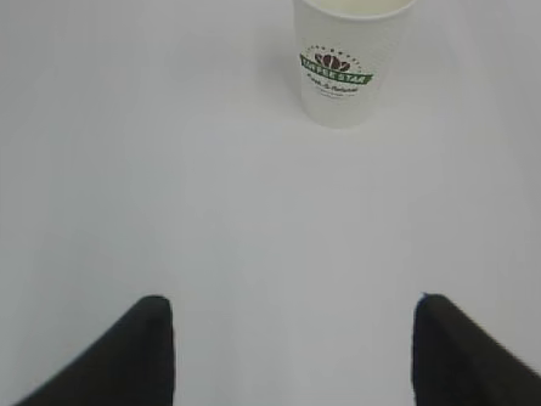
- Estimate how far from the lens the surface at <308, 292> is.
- about 39.2 cm
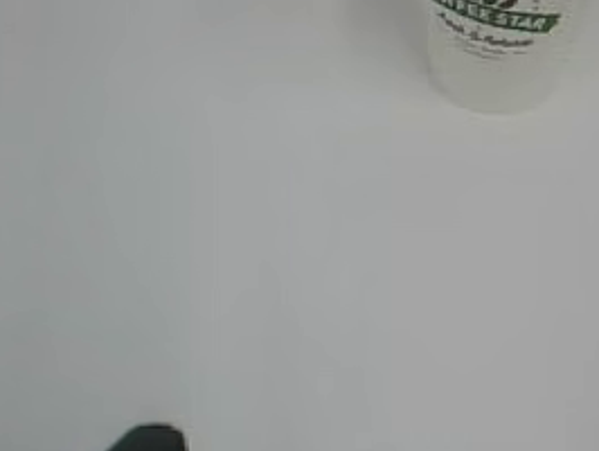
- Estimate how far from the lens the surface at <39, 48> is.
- about 50.9 cm
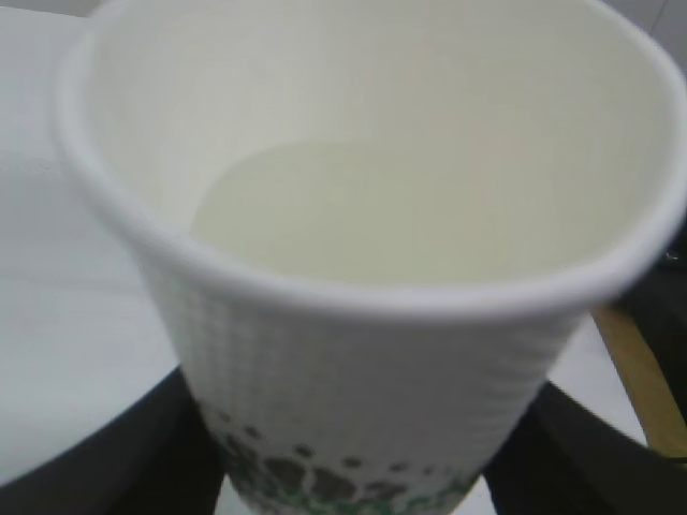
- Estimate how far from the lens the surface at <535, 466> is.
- about 7.6 cm
